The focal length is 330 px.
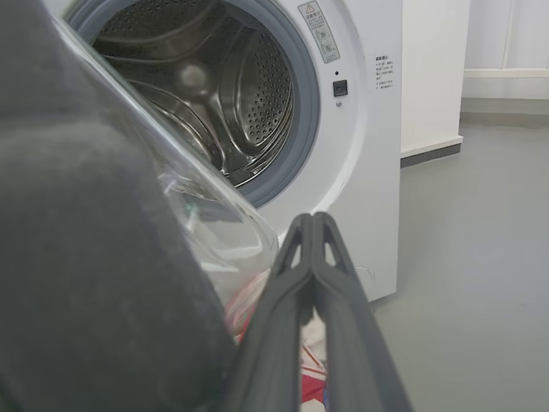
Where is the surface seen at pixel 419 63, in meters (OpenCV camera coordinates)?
(0.499, -0.497, 1.087)

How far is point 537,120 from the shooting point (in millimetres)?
1362

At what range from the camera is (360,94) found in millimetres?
496

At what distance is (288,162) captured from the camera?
1.744 ft

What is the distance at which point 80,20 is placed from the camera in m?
0.401

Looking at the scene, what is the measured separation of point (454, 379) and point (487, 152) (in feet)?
3.283

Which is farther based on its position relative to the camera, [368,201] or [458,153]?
[458,153]

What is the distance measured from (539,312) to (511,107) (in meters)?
1.183

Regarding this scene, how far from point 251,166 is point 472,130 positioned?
4.316 ft

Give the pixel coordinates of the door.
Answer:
(33, 237)

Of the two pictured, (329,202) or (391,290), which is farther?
(391,290)

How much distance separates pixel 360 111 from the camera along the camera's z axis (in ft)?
1.666

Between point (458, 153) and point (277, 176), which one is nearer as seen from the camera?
point (277, 176)

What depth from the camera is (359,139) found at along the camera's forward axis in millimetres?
524

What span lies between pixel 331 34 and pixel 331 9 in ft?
0.104

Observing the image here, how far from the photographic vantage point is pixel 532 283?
66.4cm

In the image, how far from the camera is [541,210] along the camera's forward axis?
0.857 meters

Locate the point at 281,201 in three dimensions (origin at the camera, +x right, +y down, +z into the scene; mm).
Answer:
(11, -6, 558)
